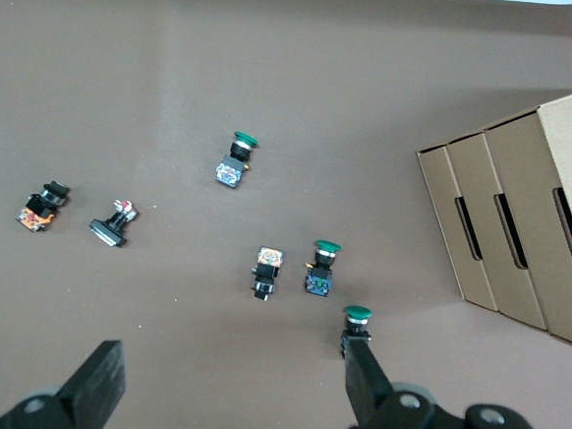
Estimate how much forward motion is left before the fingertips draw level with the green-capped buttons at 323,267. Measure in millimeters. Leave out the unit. 395
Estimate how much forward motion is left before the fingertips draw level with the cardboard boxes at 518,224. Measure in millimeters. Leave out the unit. 246
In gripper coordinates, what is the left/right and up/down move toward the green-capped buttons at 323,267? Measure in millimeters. right: 109, then down: 62
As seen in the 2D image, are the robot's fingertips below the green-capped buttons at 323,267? yes
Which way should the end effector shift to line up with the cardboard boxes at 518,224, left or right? right
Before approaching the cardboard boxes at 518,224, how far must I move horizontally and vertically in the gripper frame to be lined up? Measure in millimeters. right: 293, then up: 22
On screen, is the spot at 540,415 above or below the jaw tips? below
